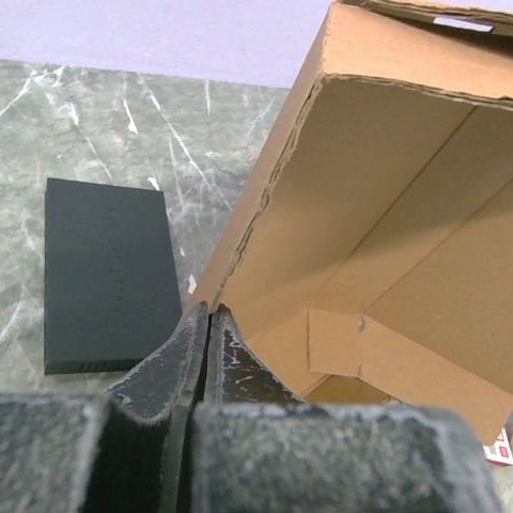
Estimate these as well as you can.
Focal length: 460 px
> With 12 o'clock as straight ahead, which is closer to the direction of the black rectangle for a viewer at the camera looking where it looks: 3 o'clock or 9 o'clock?
9 o'clock
> If the image were rotated 180 degrees, which side would the black rectangle be on, left or right?
right
